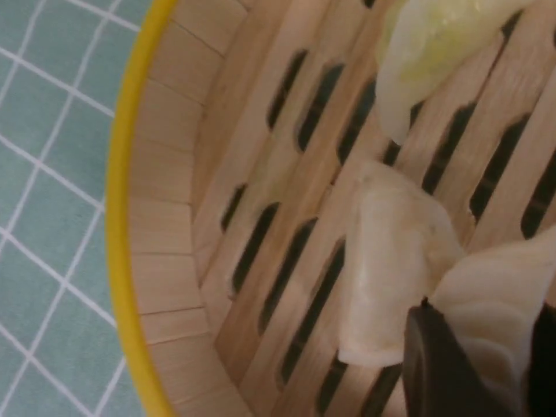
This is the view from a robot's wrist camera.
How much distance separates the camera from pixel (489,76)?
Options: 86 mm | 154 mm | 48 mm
154 mm

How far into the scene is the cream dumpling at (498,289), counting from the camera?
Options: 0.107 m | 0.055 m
0.107 m

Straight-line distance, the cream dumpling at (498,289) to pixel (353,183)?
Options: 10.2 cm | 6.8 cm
6.8 cm

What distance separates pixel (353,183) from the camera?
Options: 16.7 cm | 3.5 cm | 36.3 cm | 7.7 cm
16.7 cm

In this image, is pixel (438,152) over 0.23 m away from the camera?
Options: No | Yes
No

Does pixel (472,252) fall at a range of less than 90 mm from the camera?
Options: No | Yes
No

